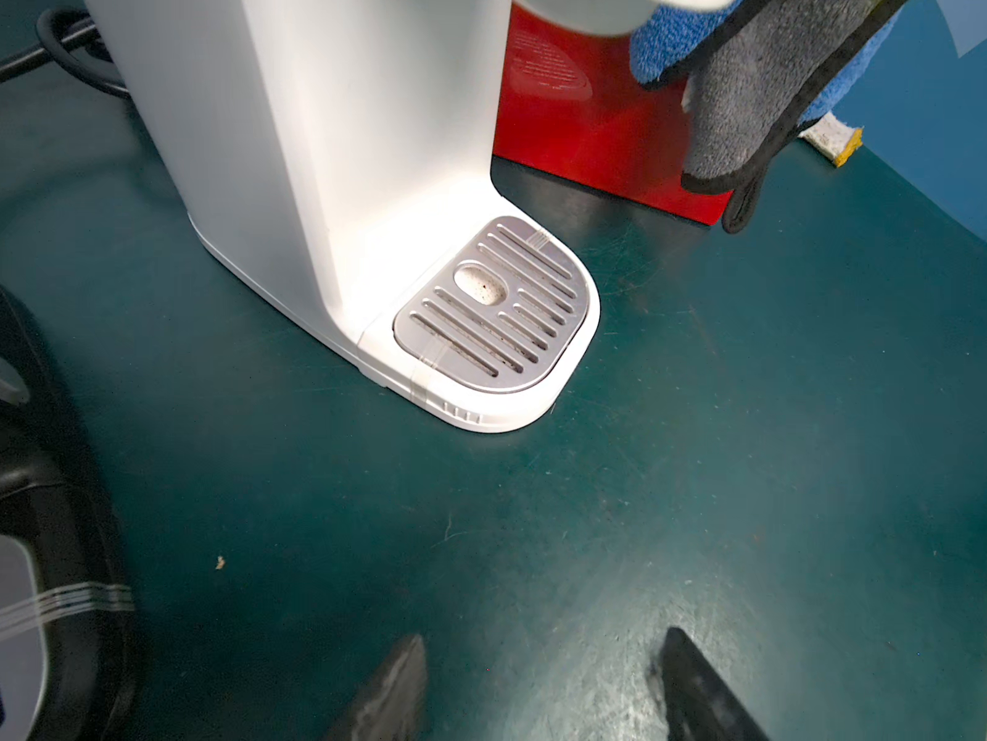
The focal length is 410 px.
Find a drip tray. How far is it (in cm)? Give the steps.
Location: (489, 322)
Edges: (447, 265), (554, 363)
Span in pixels = √((554 - 447)² + (363 - 265)²) = 145 px
Real span ≈ 6.6 cm
Distance = focal length × real span / span in pixels = 410 × 6.6 / 145 = 18.7 cm
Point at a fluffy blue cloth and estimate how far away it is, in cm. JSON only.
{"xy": [666, 39], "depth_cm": 18.7}
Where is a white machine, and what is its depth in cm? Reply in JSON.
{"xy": [316, 112], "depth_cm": 11.1}
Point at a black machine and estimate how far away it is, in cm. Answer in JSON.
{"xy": [53, 641], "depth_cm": 11.5}
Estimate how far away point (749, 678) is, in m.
0.18
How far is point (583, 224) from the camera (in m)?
0.26
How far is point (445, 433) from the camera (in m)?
0.18
